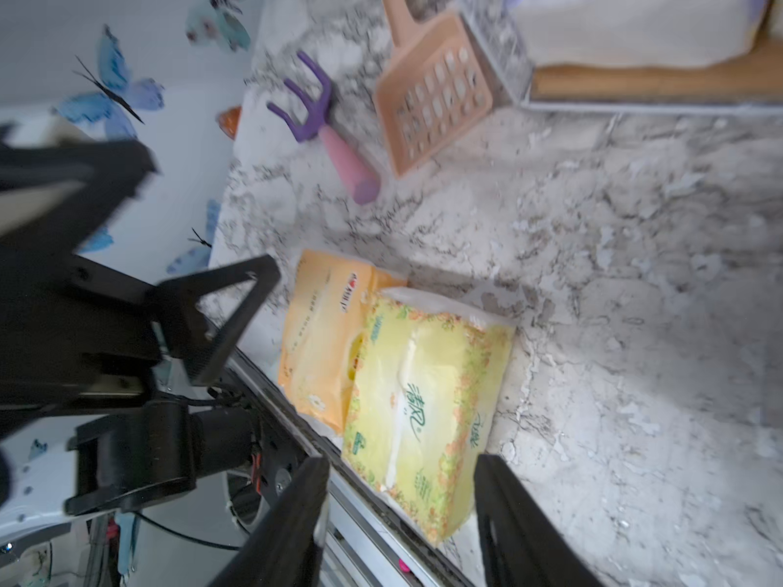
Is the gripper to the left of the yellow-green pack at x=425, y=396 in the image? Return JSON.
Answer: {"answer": true}
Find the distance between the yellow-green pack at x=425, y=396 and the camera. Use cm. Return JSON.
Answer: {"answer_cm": 19.3}
